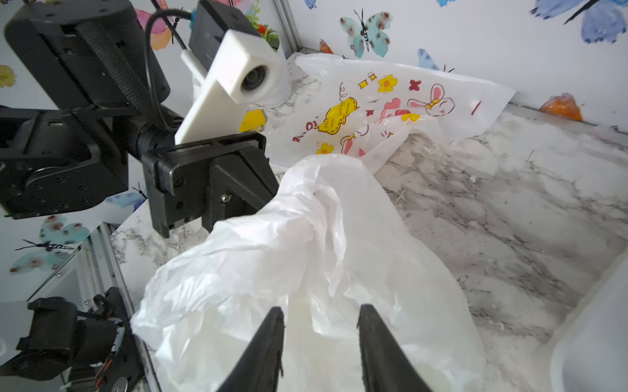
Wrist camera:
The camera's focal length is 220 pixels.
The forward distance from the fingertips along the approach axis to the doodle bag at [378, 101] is 37.1 centimeters.
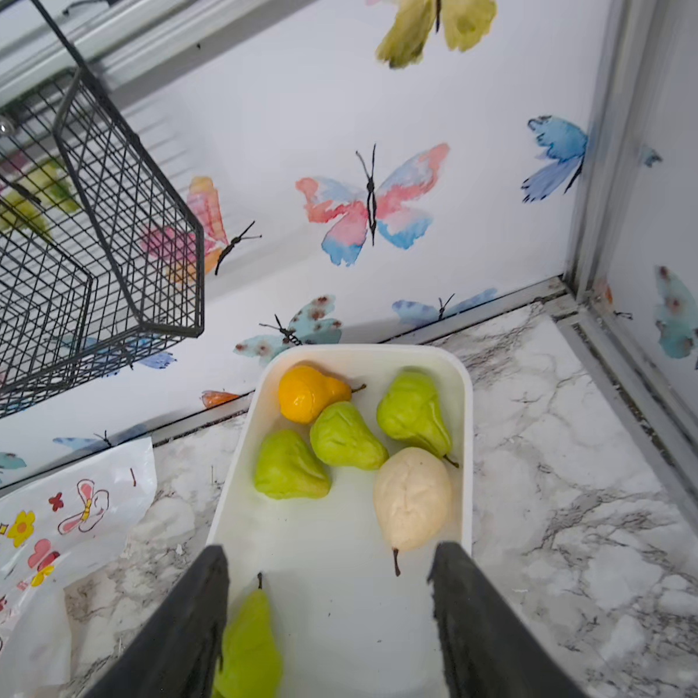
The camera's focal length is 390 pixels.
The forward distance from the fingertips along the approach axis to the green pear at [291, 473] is 25.6 centimeters.
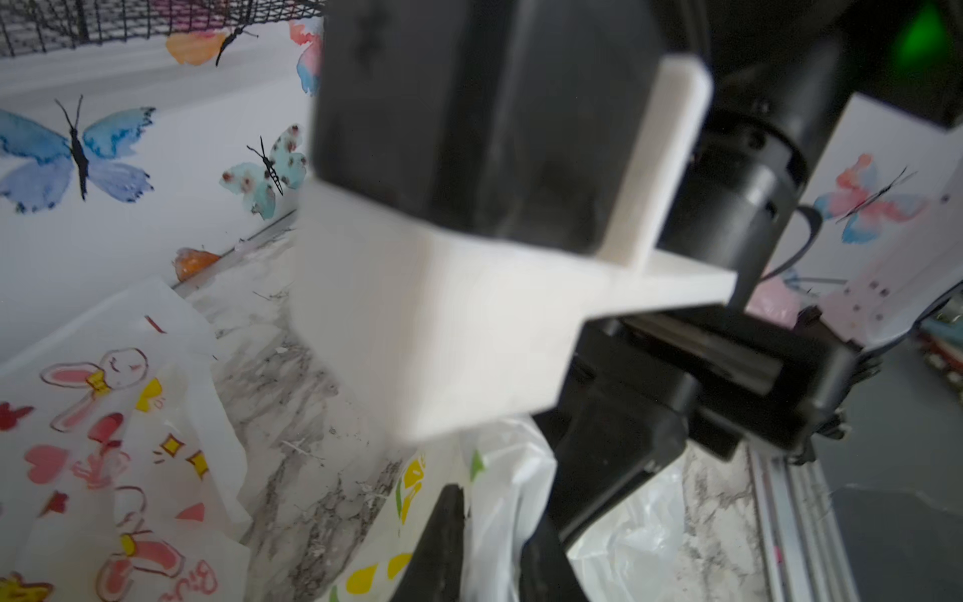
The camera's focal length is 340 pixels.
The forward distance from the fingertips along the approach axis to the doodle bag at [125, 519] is 7.4 centimeters.
